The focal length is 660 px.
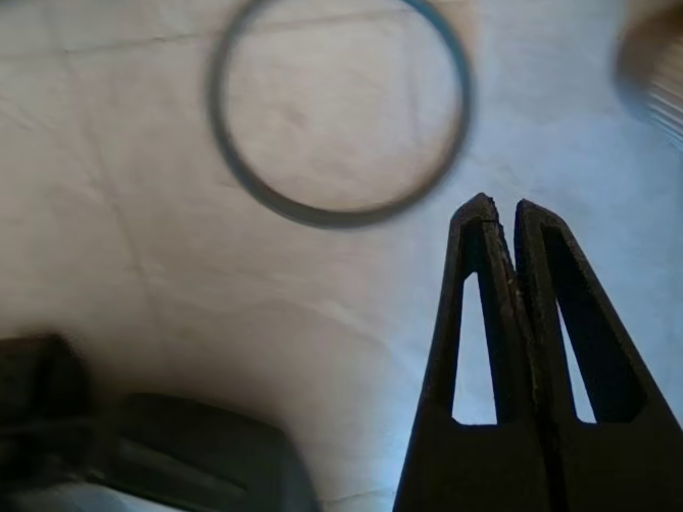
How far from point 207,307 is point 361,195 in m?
0.209

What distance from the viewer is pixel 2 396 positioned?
2.083 ft

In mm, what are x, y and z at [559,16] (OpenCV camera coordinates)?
(216, -239, 621)

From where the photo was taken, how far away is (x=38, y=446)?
563mm

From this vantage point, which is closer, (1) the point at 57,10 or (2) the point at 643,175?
(1) the point at 57,10

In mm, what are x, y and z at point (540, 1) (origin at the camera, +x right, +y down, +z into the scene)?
(193, -250, 613)

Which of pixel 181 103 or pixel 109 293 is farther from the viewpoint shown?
pixel 109 293

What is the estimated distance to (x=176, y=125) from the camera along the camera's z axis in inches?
25.79

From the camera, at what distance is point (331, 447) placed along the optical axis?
85.2 centimetres

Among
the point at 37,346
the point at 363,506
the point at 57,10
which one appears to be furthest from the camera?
the point at 363,506

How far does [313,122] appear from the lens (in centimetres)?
66.1

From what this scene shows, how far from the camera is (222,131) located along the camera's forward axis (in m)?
0.657

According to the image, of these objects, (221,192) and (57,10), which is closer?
(57,10)

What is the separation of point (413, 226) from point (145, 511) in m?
0.369

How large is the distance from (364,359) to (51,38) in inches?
17.93

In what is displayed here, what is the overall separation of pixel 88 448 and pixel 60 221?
0.243m

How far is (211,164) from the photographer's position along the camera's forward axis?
674mm

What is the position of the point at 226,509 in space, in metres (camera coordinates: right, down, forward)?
(-0.095, 0.214, 0.581)

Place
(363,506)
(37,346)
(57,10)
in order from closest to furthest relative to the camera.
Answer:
(57,10)
(37,346)
(363,506)

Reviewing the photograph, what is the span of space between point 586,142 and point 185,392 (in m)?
0.537

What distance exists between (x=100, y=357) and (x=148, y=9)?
0.376 meters

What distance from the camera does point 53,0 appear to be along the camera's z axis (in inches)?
23.66

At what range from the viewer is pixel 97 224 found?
2.284 ft
